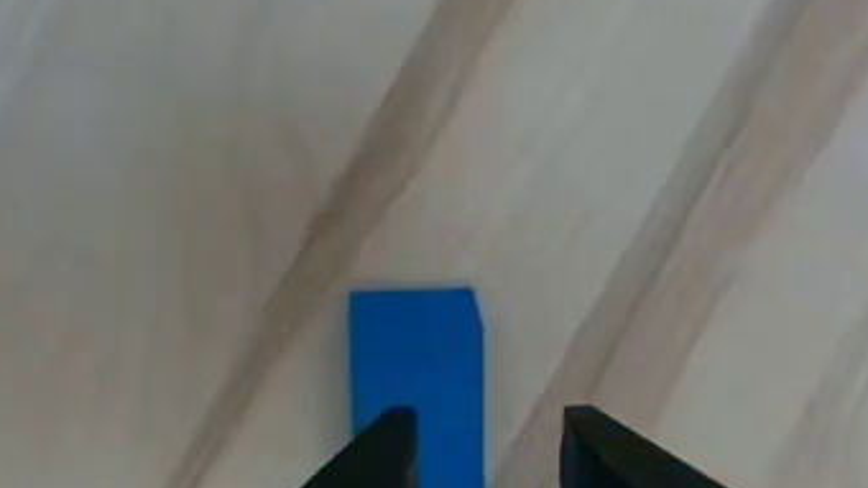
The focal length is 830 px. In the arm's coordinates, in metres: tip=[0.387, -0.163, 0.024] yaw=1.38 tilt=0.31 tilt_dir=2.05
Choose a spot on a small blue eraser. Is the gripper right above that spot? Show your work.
Small blue eraser: at (414, 328)
Where the gripper would land: (434, 387)
Gap right in the picture ≈ -0.004 m
Gap up in the picture ≈ 0.009 m
Picture right, in the arm's axes = (cos(yaw), sin(yaw)) = (cos(1.38), sin(1.38)) = (0.190, 0.982)
Picture up, in the arm's axes = (-sin(yaw), cos(yaw)) = (-0.982, 0.190)
Move = gap right * picture right + gap up * picture up = -0.004 * (0.190, 0.982) + 0.009 * (-0.982, 0.190) = (-0.010, -0.002) m
New position = tip + move = (0.387, -0.163) + (-0.010, -0.002) = (0.377, -0.165) m
Distance to move = sqrt((-0.010)^2 + (-0.002)^2) = 0.010 m
Lined up (within 0.02 m)? 0.010 < 0.02, so yes
